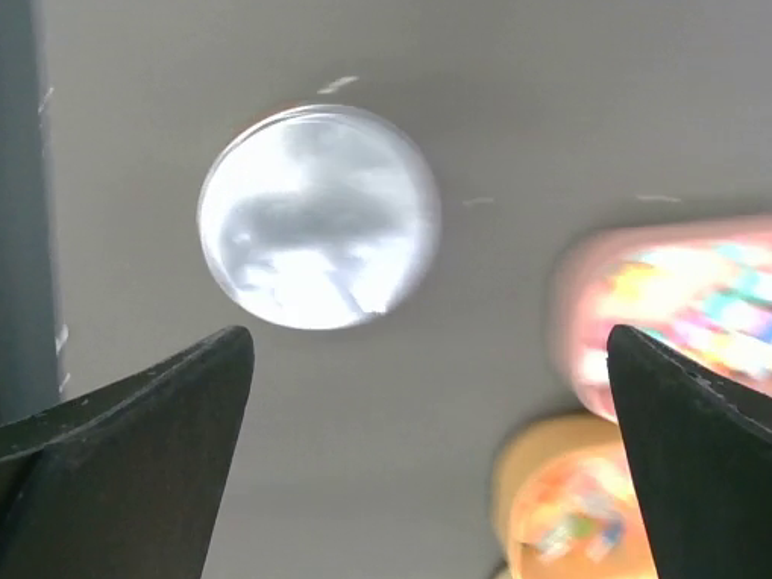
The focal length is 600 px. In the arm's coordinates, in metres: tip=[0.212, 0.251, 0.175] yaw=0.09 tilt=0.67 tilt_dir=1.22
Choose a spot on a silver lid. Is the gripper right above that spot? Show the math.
Silver lid: pixel (319, 215)
Going straight down, the gripper lands at: (359, 248)
Gap right in the image ≈ -0.015 m
Gap up in the image ≈ 0.013 m
Image right, in the arm's axes = (cos(yaw), sin(yaw)) = (cos(0.09), sin(0.09)) = (0.996, 0.090)
Image up, in the arm's axes = (-sin(yaw), cos(yaw)) = (-0.090, 0.996)
Move = gap right * image right + gap up * image up = -0.015 * (0.996, 0.090) + 0.013 * (-0.090, 0.996) = (-0.016, 0.012) m
New position = tip + move = (0.212, 0.251) + (-0.016, 0.012) = (0.196, 0.263) m
Distance to move = sqrt((-0.016)^2 + 0.012^2) = 0.02000 m
Lined up (within 0.02 m)? 0.02000 >= 0.02, so no
